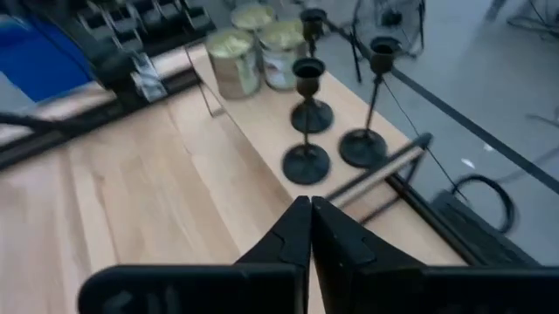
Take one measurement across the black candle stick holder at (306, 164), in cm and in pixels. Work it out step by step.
True size ≈ 16.4 cm
Edges: (306, 58), (306, 184)
Size in the image = 184 − 58 = 126 px
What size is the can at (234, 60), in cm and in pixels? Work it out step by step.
True size ≈ 11.3 cm
Edges: (226, 30), (245, 96)
Size in the image = √((245 − 226)² + (96 − 30)²) = 69 px
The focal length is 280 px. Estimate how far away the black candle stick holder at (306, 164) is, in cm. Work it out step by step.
Depth = focal length × true size / size in the image = 280 × 16.4 / 126 = 36.4 cm
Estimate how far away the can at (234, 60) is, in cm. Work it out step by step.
Depth = focal length × true size / size in the image = 280 × 11.3 / 69 = 45.9 cm
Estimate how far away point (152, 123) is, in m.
0.69
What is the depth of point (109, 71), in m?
0.61
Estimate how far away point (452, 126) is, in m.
1.69
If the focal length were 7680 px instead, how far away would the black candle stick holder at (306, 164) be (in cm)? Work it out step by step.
Depth = focal length × true size / size in the image = 7680 × 16.4 / 126 = 999.6 cm
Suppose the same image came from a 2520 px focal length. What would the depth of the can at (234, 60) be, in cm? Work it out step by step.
Depth = focal length × true size / size in the image = 2520 × 11.3 / 69 = 412.7 cm
